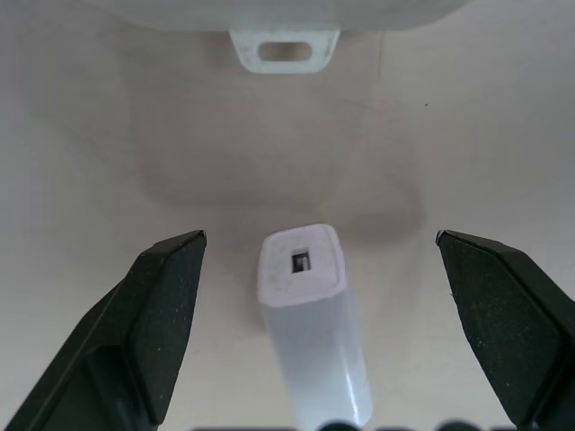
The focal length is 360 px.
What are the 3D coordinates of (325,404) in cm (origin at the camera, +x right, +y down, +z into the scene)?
(1.0, 4.8, 9.0)

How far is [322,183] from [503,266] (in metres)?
0.054

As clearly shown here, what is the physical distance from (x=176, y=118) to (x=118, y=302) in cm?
5.6

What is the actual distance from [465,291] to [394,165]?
1.63 inches

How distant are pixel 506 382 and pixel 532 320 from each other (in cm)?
1.7

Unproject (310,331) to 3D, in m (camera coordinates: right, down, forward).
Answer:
(0.006, 0.028, 0.087)

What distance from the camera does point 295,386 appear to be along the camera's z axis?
0.087 metres

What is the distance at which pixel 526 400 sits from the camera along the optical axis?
66 millimetres

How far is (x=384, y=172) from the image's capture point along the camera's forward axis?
0.109m

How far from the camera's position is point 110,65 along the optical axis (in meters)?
0.092

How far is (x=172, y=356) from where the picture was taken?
7.7 centimetres

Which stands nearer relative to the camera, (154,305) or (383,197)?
(154,305)

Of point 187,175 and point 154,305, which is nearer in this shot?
point 154,305

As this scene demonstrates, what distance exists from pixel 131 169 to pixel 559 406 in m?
0.114

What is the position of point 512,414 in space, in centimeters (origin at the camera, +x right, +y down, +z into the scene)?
(4.5, 4.0, 7.0)

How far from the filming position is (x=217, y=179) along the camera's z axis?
10.8 centimetres

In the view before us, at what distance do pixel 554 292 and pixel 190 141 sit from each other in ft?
0.307

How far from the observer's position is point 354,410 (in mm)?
92

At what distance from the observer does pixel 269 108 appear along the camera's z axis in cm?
9.9

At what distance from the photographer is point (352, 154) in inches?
4.19
